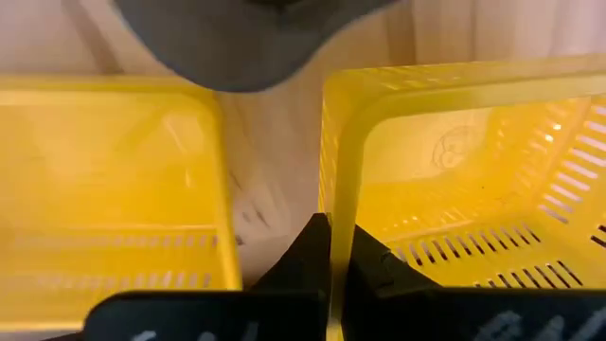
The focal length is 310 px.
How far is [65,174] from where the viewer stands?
0.544ft

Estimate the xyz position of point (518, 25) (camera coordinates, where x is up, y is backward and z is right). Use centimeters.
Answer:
(7.1, -14.6, 10.5)

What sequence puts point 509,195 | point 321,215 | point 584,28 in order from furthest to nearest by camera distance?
1. point 509,195
2. point 584,28
3. point 321,215

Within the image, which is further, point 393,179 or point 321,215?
point 393,179

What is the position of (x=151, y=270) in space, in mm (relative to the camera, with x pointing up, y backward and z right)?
(-54, -168, -82)

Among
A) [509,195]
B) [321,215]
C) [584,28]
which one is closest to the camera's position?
[321,215]

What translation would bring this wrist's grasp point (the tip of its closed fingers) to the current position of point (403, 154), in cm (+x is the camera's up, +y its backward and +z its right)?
(2.8, -5.4, 4.4)

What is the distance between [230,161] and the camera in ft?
0.565

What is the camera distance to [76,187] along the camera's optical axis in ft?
0.559

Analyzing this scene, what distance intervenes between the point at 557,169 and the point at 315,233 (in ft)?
0.526

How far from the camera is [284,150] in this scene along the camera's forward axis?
17.3 centimetres

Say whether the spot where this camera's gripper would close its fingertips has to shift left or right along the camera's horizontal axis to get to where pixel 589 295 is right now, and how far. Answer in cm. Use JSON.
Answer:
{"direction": "right", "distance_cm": 2.3}

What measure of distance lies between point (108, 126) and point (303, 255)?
0.134 meters

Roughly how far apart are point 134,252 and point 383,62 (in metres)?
0.171

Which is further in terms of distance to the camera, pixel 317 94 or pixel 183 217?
pixel 183 217

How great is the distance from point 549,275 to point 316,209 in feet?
0.416

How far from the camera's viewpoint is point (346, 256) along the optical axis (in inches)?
2.95

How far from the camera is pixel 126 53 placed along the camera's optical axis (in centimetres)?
14.1

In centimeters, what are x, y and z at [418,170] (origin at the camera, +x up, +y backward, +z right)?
(0.2, -16.9, 6.5)

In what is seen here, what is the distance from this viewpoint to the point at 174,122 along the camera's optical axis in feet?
0.508

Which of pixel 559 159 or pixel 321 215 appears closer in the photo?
pixel 321 215

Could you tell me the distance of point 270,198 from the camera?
19.0 centimetres

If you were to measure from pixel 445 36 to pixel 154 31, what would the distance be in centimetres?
13.5

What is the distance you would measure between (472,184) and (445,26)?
88 mm

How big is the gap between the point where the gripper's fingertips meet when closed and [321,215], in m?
0.008

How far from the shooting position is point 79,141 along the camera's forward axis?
0.514 feet

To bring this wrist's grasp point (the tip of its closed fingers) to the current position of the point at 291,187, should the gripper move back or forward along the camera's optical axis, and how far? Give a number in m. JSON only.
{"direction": "forward", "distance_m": 0.078}
